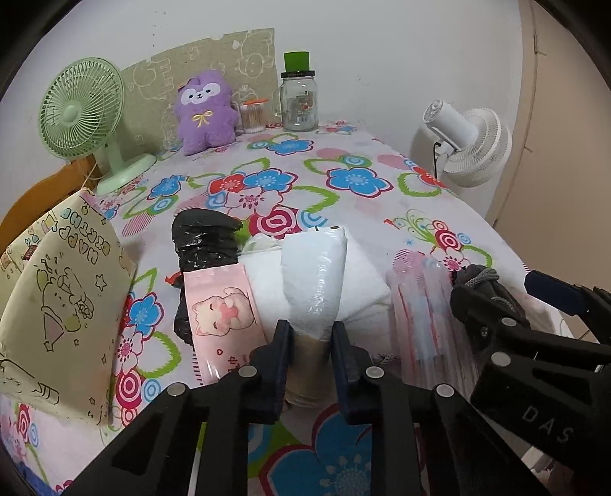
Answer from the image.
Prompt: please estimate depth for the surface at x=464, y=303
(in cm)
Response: 10.0

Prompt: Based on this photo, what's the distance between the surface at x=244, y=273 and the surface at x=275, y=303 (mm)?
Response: 28

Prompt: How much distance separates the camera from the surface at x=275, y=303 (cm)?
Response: 13.5

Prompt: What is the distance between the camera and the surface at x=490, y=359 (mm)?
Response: 50

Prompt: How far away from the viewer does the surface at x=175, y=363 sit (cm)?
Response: 12.6

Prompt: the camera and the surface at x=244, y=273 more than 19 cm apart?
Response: no

